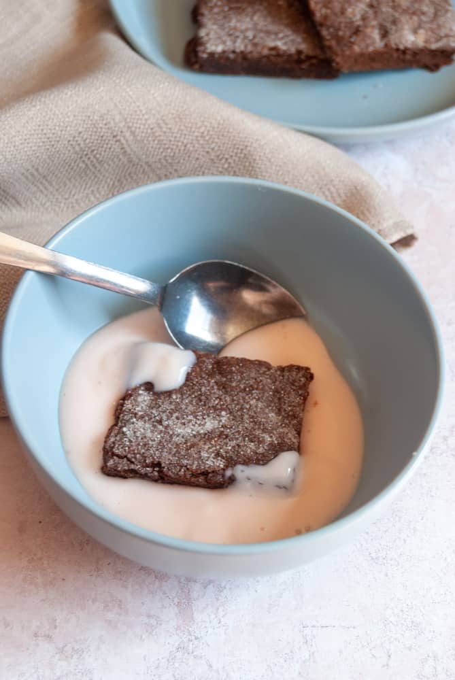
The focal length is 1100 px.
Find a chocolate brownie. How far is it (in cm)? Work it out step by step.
Pixel: (208, 422)
Endpoints: (104, 455), (306, 392)
Apparent span = √((306 − 104)² + (455 − 392)²) = 212 px
Actual span ≈ 6.9 cm
Distance = focal length × actual span ÷ apparent span = 1100 × 6.9 ÷ 212 = 35.8 cm
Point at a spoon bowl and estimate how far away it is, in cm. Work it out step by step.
Pixel: (222, 304)
Endpoints: (161, 311), (292, 296)
Apparent span = √((292 − 161)² + (311 − 296)²) = 132 px
Actual span ≈ 4.7 cm
Distance = focal length × actual span ÷ apparent span = 1100 × 4.7 ÷ 132 = 39.2 cm
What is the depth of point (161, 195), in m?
0.381
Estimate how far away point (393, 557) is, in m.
0.355
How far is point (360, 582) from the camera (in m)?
0.349
